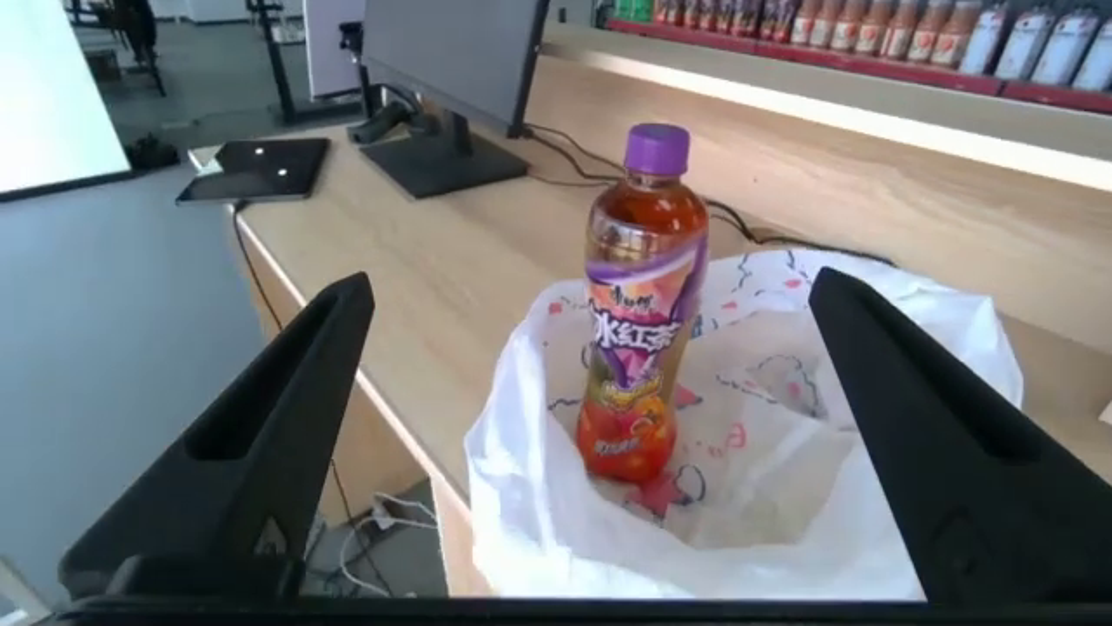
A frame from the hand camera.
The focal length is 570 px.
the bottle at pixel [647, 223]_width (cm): 4.3
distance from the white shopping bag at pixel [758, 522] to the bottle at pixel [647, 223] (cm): 17.8
